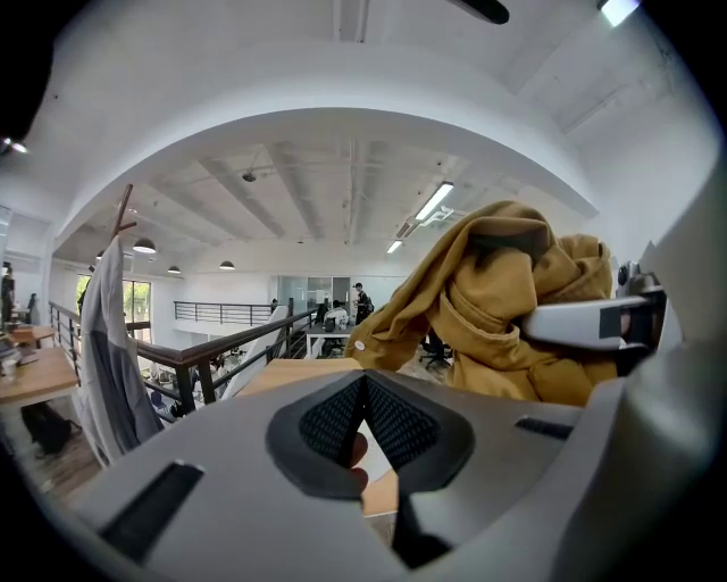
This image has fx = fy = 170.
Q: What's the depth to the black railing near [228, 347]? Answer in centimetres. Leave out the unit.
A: 87.8
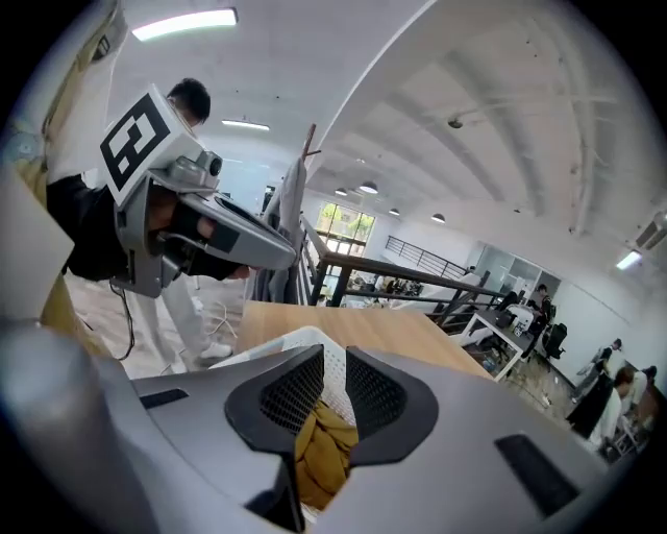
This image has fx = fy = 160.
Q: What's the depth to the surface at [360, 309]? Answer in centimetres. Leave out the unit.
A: 95.2
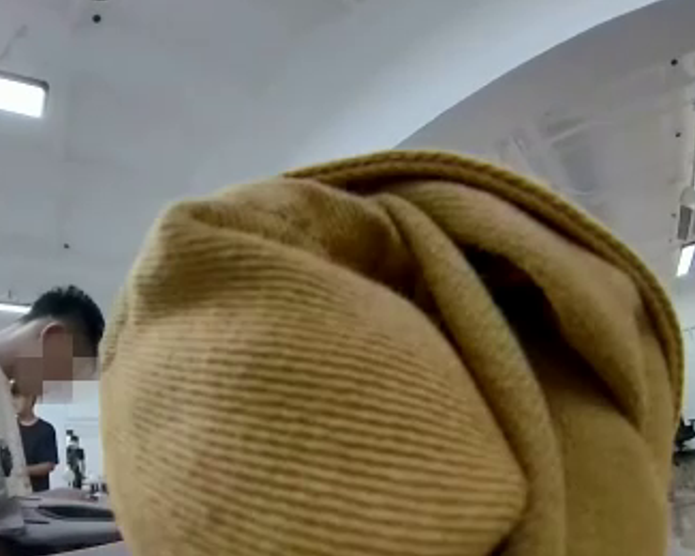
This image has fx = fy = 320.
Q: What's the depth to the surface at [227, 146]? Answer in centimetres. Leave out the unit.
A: 268.8
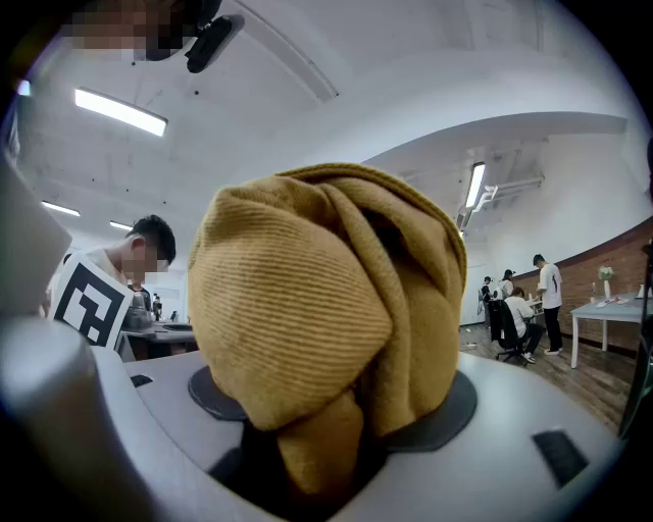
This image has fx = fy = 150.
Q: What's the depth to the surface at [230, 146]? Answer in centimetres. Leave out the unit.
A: 176.8
